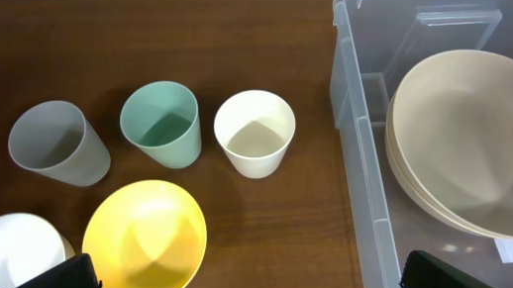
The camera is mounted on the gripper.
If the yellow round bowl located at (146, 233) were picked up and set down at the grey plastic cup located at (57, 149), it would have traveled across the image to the left.
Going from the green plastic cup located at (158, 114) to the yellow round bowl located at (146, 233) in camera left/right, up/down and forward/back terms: 0.4 in to the left, 5.2 in down and 0.7 in back.
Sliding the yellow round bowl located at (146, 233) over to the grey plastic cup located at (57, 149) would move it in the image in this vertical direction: up.
